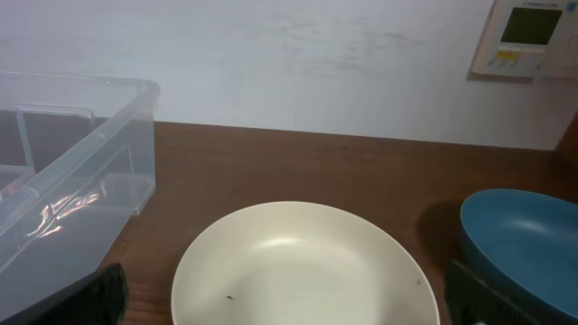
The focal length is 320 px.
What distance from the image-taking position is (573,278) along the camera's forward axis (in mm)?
341

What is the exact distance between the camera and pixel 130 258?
12.23 inches

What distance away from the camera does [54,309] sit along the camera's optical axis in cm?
6.7

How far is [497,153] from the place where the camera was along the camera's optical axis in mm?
622

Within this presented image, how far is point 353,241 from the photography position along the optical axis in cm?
32.2

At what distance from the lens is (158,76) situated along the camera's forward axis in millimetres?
579

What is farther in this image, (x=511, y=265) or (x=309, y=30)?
(x=309, y=30)

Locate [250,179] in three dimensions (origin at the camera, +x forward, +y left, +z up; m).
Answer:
(0.460, 0.056, -0.026)

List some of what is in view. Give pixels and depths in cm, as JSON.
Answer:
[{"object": "small white control panel", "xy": [527, 35], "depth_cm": 55.1}, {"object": "plain white wall", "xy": [261, 49], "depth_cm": 56.2}]

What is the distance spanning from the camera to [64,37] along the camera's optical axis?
54.1 cm

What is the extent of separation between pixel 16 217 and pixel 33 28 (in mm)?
540

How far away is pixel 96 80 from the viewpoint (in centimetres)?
38.6

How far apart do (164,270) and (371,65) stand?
0.48 meters

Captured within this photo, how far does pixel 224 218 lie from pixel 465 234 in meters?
0.24

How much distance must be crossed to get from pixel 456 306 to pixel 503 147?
69.4 cm

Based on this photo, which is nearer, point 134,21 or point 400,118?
point 134,21

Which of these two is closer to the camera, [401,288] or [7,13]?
[401,288]

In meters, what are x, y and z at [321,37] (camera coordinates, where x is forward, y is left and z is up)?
(0.554, -0.056, 0.219)
